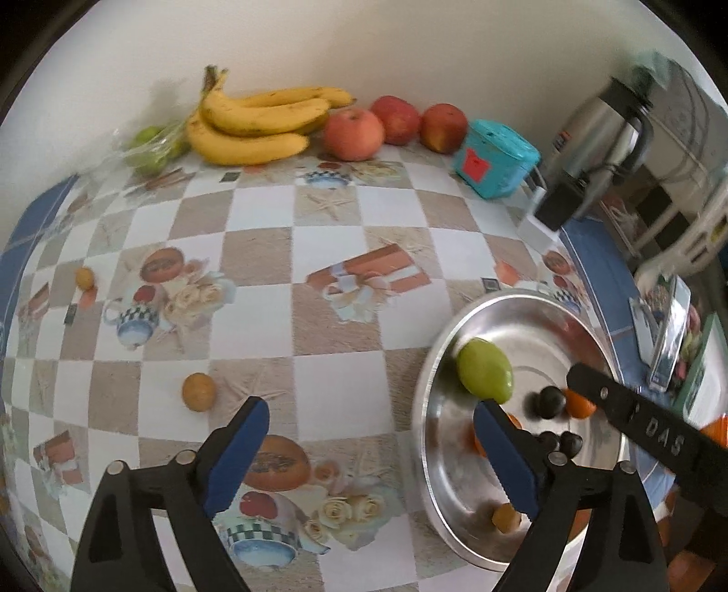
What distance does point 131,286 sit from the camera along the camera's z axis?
190 millimetres

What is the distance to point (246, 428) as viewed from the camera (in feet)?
0.283

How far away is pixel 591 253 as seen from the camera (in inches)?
12.54

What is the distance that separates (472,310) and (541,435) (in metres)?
0.120

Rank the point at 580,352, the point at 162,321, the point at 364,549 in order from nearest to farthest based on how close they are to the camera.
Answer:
1. the point at 364,549
2. the point at 162,321
3. the point at 580,352

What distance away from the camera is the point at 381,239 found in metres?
0.248

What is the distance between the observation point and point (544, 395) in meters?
0.192

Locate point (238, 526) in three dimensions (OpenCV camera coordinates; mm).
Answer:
(-86, 136, 134)

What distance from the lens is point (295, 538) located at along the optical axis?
13.8 centimetres

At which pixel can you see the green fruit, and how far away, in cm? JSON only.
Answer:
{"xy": [485, 369], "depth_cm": 17.7}

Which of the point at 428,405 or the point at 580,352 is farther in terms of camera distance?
the point at 580,352

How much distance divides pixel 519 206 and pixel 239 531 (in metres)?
0.458

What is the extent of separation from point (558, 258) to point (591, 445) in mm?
228

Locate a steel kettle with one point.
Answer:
(601, 128)

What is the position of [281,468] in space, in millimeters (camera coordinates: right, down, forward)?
(-57, 96, 159)

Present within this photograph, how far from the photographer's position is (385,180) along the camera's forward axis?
287mm

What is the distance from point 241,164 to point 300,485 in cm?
33.0

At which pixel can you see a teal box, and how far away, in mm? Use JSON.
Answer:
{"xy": [496, 160], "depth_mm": 257}

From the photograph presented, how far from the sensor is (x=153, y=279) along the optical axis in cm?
19.7

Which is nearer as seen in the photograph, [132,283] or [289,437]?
[289,437]
